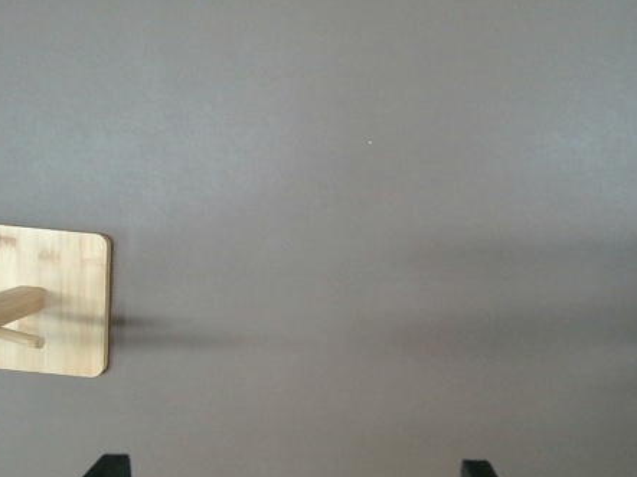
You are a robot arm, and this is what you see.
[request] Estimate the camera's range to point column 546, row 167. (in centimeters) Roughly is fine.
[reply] Around 60 cm
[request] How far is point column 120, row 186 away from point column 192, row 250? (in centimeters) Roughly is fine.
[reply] Around 10 cm
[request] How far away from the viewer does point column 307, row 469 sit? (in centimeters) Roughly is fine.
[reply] Around 63 cm
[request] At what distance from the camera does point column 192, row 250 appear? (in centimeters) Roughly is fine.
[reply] Around 61 cm
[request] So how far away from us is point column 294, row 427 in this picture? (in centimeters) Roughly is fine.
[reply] Around 63 cm
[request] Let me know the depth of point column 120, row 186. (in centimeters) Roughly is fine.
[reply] Around 61 cm
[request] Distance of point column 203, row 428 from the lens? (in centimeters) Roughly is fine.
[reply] Around 63 cm
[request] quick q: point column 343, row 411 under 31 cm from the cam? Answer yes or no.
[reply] No
